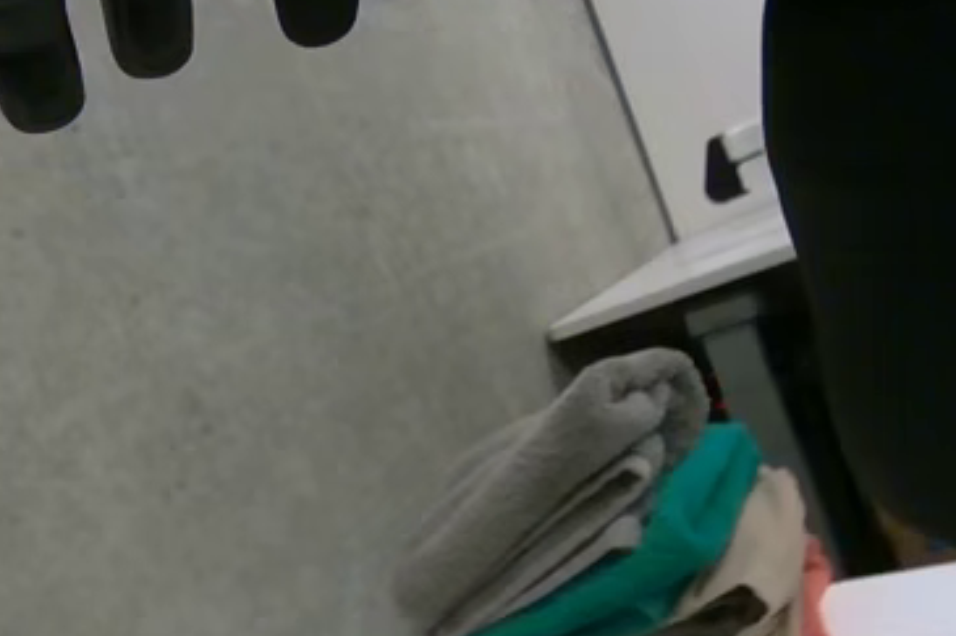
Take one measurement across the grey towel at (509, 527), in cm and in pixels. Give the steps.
True span ≈ 23.1 cm
Edge pixels: (398, 606), (704, 390)
Span in the image = sqrt((704 - 398)^2 + (606 - 390)^2) = 375 px
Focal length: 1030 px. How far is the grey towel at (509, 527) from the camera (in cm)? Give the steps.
Distance from the camera = focal length * true span / span in the image = 1030 * 23.1 / 375 = 63.4 cm
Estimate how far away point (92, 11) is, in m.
1.021
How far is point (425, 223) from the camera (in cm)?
152.0
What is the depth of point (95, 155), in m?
0.973
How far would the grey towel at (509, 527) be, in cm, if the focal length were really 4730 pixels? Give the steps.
Distance from the camera = focal length * true span / span in the image = 4730 * 23.1 / 375 = 291.4 cm
